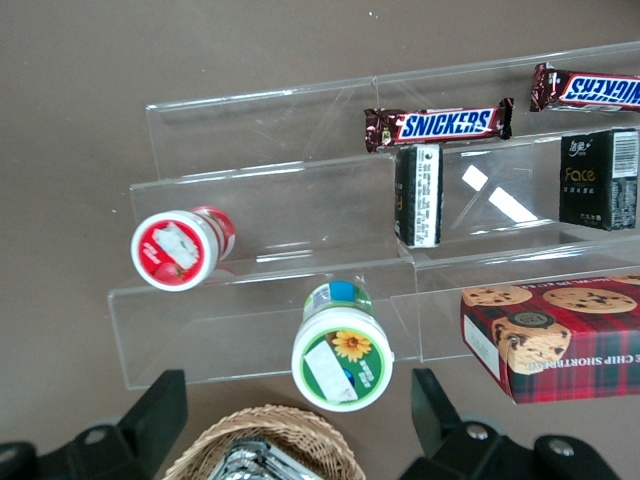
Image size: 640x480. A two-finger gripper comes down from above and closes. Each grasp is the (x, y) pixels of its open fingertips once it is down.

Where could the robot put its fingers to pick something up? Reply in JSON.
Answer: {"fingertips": [[163, 198], [210, 292]]}

